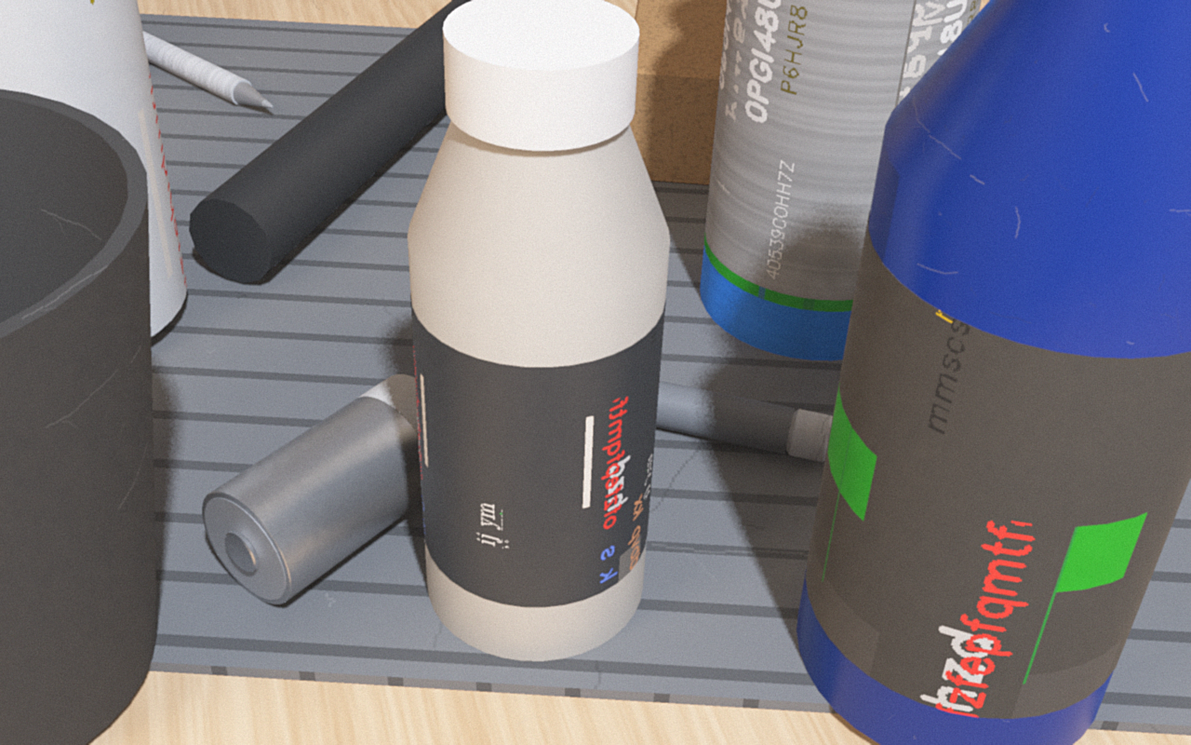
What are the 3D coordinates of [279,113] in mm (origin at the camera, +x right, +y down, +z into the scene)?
(-102, -84, 444)

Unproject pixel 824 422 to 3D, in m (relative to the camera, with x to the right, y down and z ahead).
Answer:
(0.052, 0.011, 0.309)

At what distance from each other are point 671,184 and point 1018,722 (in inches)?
8.56

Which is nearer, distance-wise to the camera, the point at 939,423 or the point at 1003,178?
the point at 1003,178

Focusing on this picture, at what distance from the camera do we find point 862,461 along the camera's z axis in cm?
22.7

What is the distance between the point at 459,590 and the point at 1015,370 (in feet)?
0.378

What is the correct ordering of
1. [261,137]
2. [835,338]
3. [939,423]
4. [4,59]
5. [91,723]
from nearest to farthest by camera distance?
[939,423]
[91,723]
[4,59]
[835,338]
[261,137]

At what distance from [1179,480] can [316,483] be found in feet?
0.509

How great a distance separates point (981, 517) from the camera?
213 mm

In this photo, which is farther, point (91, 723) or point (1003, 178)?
point (91, 723)

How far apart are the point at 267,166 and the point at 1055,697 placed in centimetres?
23.7

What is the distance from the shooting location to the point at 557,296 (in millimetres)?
215

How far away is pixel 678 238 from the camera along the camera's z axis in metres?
0.391

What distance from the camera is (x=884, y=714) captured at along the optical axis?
24.7cm

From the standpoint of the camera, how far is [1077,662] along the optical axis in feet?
0.765

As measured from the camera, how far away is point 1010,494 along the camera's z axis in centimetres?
20.9

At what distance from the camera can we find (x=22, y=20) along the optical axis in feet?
0.902
